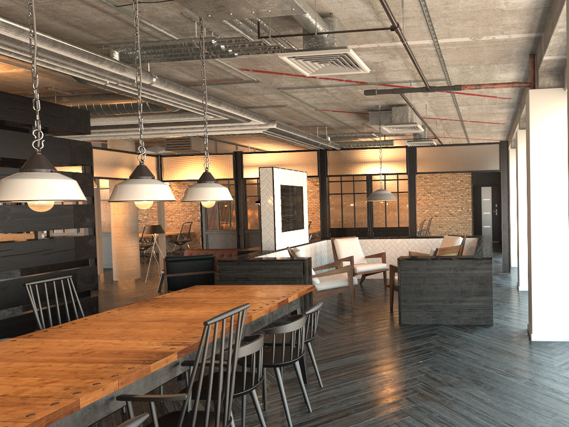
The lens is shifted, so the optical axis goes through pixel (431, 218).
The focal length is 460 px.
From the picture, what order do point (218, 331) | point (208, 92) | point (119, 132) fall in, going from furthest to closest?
point (119, 132)
point (208, 92)
point (218, 331)

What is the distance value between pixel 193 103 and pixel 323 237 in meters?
4.69

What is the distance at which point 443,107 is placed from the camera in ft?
25.6

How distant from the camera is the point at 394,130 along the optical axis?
25.3ft

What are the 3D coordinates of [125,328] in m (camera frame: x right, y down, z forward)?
(-1.84, 0.67, 2.79)

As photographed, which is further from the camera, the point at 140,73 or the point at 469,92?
the point at 469,92

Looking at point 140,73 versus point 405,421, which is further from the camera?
point 405,421

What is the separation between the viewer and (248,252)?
7207mm

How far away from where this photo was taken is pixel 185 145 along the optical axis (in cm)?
984

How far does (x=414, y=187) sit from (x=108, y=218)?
27.2 ft

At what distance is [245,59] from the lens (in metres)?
4.99

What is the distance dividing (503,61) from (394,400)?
3.80m

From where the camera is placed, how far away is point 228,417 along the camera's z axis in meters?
2.25

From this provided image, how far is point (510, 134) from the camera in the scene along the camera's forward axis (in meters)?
10.7

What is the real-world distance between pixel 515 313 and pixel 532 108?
2758 mm

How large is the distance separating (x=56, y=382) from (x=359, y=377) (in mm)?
2386

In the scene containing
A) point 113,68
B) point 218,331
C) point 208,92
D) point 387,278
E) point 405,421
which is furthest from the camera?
point 387,278

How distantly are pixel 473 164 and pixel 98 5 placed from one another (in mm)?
7084

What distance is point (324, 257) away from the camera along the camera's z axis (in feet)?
30.4

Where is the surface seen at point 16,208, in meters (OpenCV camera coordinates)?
(-4.34, -0.10, 4.84)

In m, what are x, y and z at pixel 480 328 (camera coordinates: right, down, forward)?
(0.60, 1.31, 5.49)

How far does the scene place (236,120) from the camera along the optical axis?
21.4ft

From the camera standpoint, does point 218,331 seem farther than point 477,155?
No
